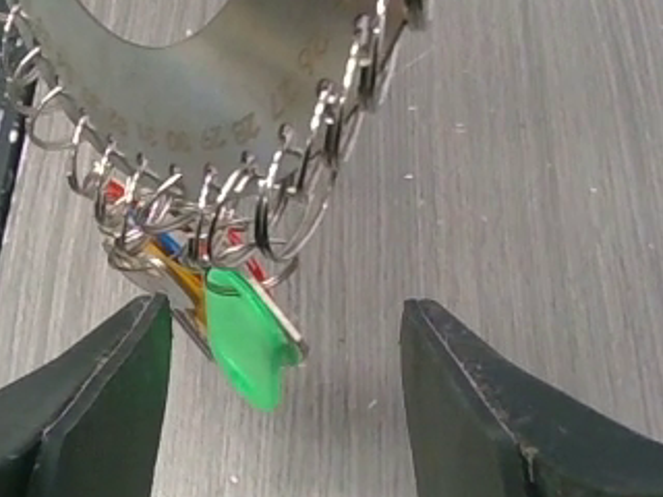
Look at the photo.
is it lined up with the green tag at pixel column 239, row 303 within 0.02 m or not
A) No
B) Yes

B) Yes

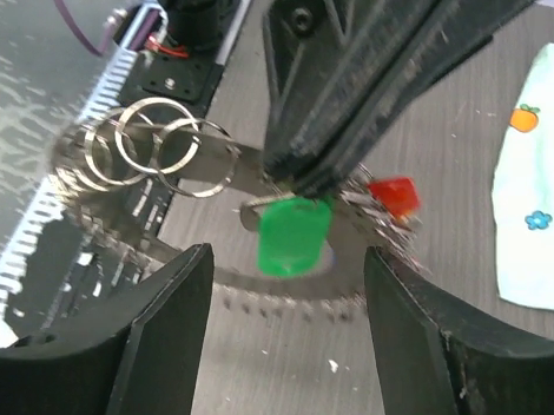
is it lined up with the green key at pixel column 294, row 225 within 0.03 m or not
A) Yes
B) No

A) Yes

